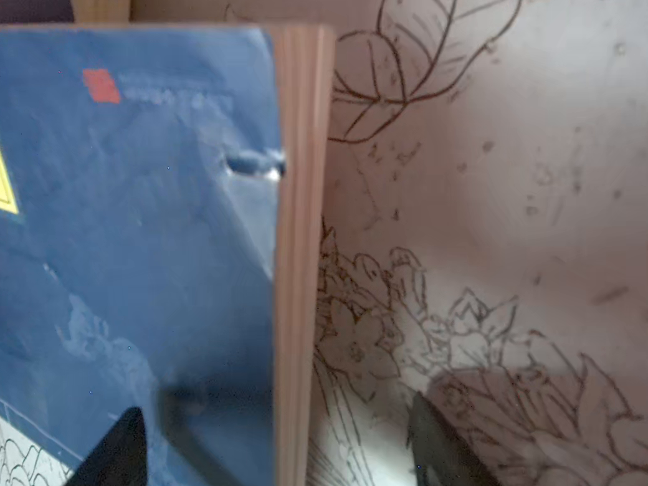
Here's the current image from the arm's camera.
* **deeper of the point at (374, 302) and the book at (110, 215):** The point at (374, 302).
* **deeper of the point at (420, 414) and the point at (7, 91):** The point at (420, 414).
* **deeper of the point at (364, 116) and the point at (618, 47):** The point at (364, 116).
* **the point at (53, 223) distance from lens:** 8.8 cm.
* **the point at (419, 445) depth estimate:** 9.8 cm.
* **real distance the point at (419, 445) to the book at (110, 215):** 7.9 cm.
